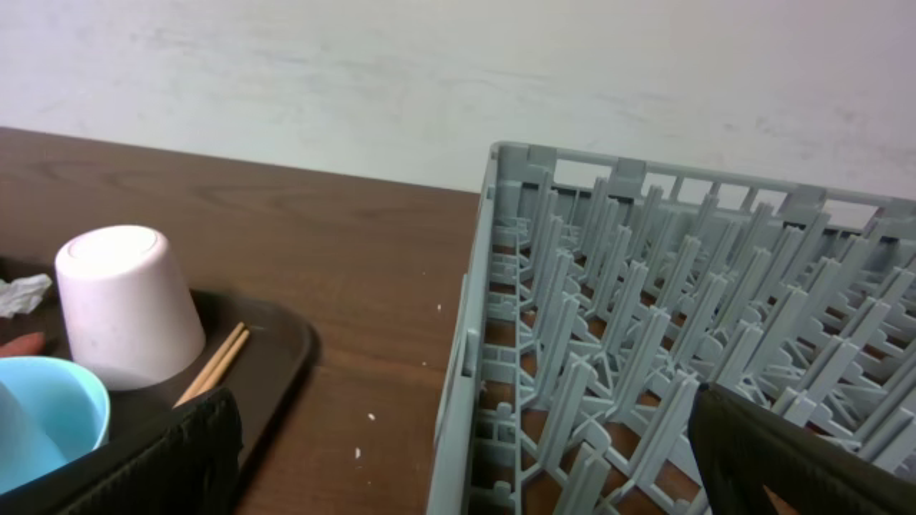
1. To line up with the shallow black rectangular tray at column 262, row 379, does the gripper go right or left?
left
2. Lateral avoidance of the white cup at column 135, row 331: which direction should the gripper move?
right
